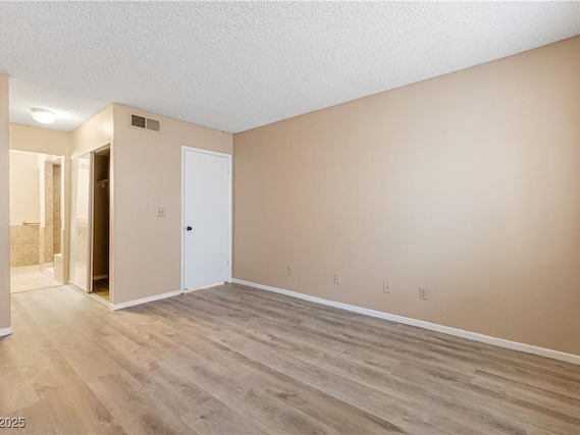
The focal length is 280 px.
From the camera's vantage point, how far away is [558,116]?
2.26 meters

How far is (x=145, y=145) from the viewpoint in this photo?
3825mm

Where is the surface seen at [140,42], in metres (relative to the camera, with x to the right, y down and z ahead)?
(-1.21, -1.41, 2.27)

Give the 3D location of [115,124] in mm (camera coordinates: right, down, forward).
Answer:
(-2178, -1159, 3535)

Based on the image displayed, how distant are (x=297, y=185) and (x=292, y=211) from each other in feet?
1.25

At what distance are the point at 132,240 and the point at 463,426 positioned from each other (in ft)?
12.5

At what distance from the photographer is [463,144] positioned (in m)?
2.69

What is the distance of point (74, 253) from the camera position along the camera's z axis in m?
4.57

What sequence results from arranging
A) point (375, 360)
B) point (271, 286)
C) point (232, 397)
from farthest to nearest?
point (271, 286) → point (375, 360) → point (232, 397)

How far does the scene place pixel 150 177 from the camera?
3.88m

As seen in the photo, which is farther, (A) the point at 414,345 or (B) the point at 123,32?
(A) the point at 414,345

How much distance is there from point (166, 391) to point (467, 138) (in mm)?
3274

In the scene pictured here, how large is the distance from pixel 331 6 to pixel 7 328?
409 centimetres

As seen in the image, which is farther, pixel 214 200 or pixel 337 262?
pixel 214 200

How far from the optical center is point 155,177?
3936 millimetres

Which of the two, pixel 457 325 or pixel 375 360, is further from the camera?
pixel 457 325

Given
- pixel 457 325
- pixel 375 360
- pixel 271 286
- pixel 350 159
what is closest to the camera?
pixel 375 360

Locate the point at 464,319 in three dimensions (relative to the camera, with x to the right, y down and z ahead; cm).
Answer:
(168, 98, 269)

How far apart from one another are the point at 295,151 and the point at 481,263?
266 centimetres

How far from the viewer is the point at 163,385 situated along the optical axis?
1.97m

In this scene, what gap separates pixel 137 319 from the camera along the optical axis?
3225mm

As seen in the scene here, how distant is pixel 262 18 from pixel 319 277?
2929mm

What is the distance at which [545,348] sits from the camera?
2.31m
